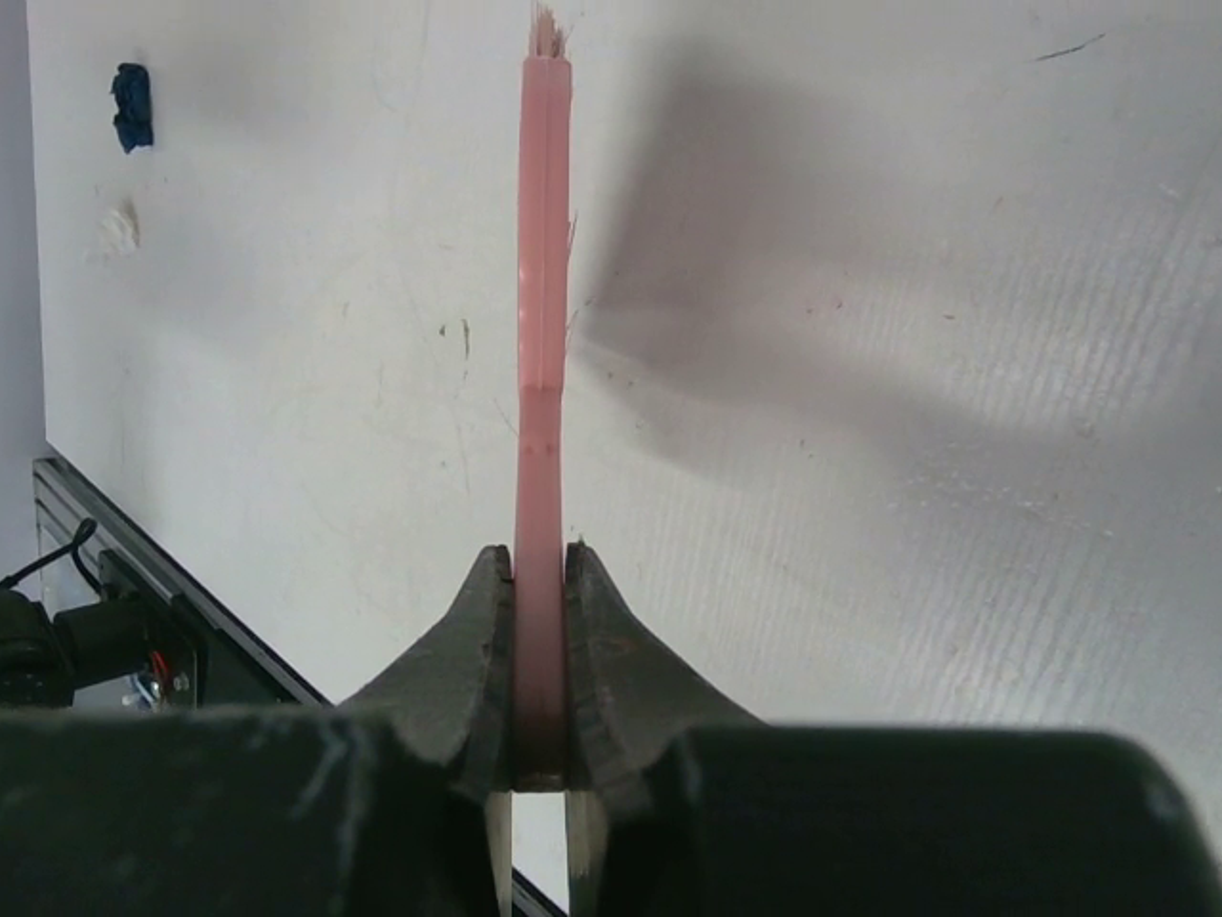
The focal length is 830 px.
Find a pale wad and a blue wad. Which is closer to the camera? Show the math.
Pale wad: pixel (119, 230), depth ~ 61.1 cm
Blue wad: pixel (132, 106), depth ~ 54.7 cm
Comparison: 54.7 < 61.1
Closer to the camera: blue wad
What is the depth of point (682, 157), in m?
0.27
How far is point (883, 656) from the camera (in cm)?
24.5
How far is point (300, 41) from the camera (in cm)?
41.5
